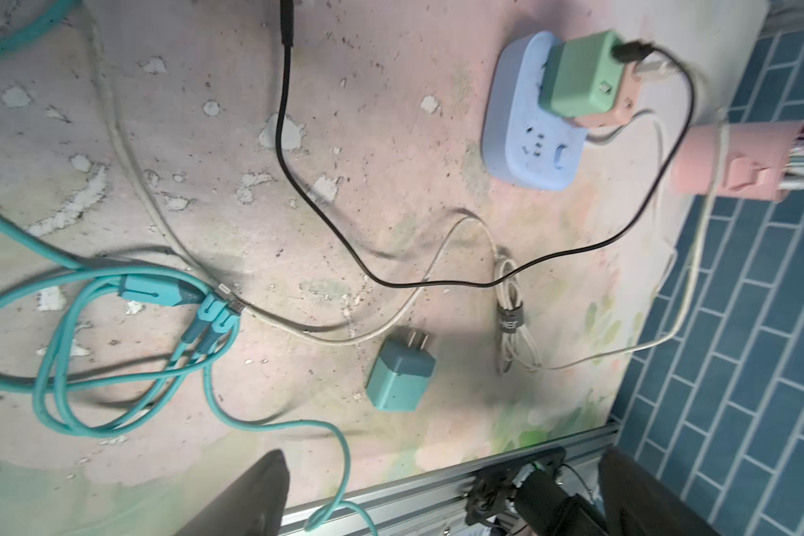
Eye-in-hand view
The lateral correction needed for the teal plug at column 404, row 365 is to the left.
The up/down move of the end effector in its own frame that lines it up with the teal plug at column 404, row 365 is 3.1 inches down.
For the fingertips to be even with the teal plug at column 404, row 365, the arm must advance 4.8 inches.
